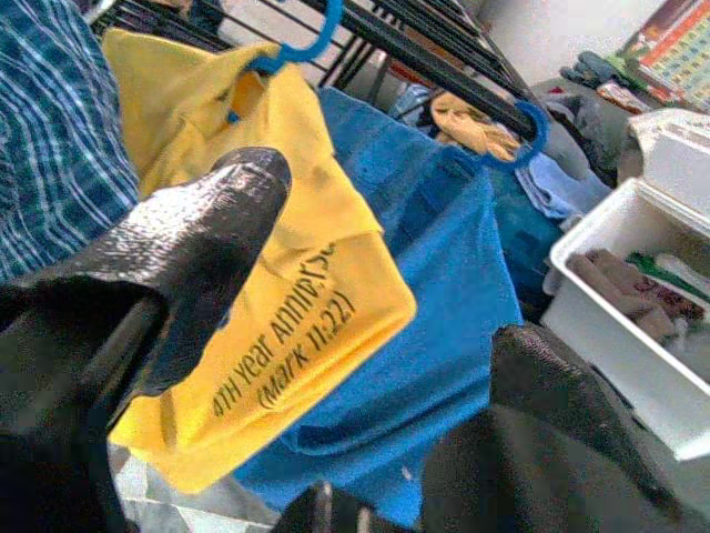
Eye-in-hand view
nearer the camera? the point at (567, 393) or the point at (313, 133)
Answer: That would be the point at (567, 393).
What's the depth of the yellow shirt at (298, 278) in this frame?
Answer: Estimated at 305 mm.
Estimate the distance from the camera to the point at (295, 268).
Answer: It's about 305 mm away.
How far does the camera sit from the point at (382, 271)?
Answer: I'd say 295 mm.
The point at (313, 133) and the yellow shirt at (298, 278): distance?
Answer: 98 mm or so.
